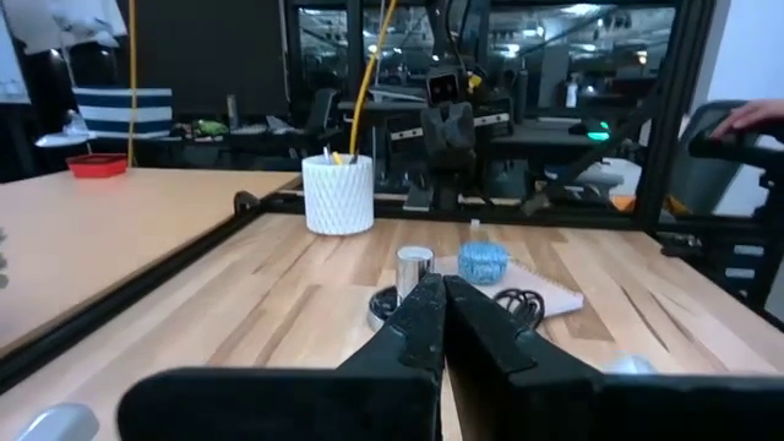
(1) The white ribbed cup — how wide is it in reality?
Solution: 0.114m
